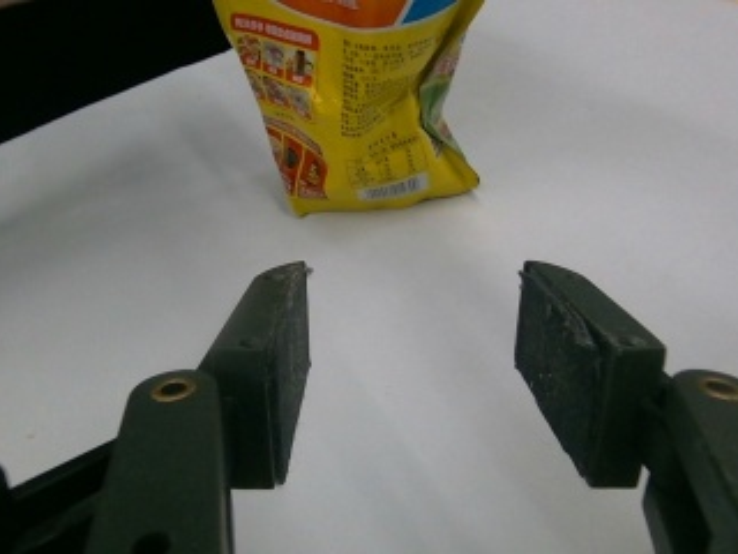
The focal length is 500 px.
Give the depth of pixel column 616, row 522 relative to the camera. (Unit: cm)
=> ~15.2cm.
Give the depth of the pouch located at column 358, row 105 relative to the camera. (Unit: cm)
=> ~20.1cm.
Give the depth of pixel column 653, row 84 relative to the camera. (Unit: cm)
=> ~29.4cm.
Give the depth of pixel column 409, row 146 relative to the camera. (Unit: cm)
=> ~22.3cm.
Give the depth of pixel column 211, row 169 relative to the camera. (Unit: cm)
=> ~29.9cm.
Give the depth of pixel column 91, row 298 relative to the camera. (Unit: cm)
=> ~24.8cm.
